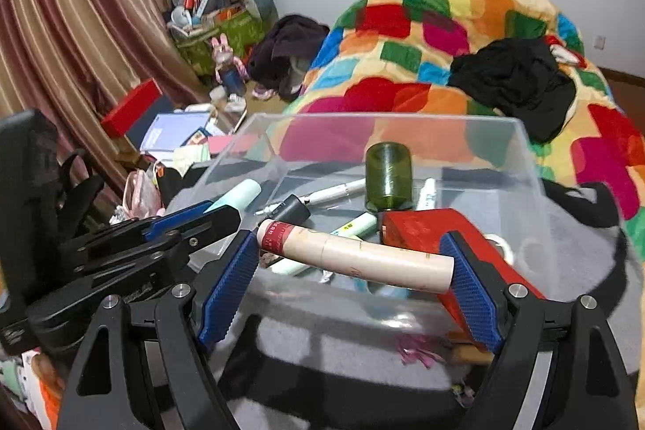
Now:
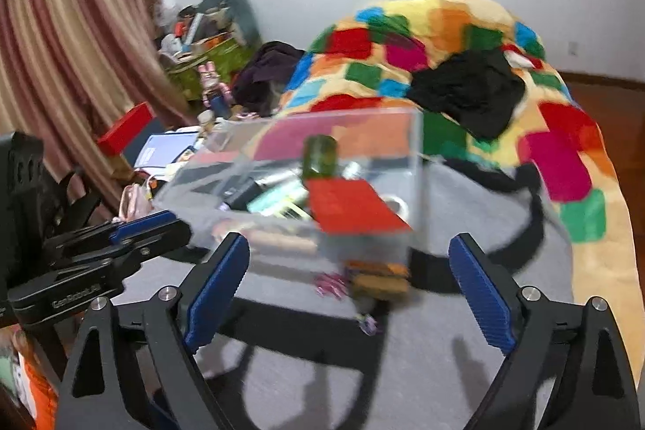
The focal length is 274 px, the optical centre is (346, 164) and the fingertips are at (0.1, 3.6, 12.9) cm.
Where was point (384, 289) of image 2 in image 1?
[489, 360]
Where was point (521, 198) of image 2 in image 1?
[609, 234]
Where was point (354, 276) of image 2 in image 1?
[451, 343]
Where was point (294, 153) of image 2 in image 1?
[337, 153]
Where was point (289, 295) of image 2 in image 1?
[357, 359]
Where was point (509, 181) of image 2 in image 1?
[592, 208]
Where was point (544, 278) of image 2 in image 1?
[623, 322]
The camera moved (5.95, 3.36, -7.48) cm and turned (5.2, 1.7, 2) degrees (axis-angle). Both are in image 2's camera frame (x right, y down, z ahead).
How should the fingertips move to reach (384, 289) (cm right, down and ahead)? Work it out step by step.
In image 1: (489, 360)
Lens distortion: too large to triangulate
Depth by eye ≈ 18.1 cm
Right of the camera ≈ 2.8 cm
Down from the camera ≈ 9.0 cm
From the fingertips = (right, down, depth) − fingertips = (2.8, 9.0, 18.1) − (0.1, 3.6, 12.9) = (2.7, 5.4, 5.2) cm
If I closed now, would that point be between the fingertips? no
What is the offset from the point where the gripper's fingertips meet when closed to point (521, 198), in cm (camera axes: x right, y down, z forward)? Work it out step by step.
In image 1: (609, 234)
Lens distortion: too large to triangulate
Depth by eye ≈ 22.9 cm
Right of the camera ≈ 17.3 cm
Down from the camera ≈ 3.3 cm
From the fingertips = (right, down, depth) − fingertips = (17.3, 3.3, 22.9) − (0.1, 3.6, 12.9) = (17.2, -0.3, 10.0) cm
If I closed now, would that point be between the fingertips? no
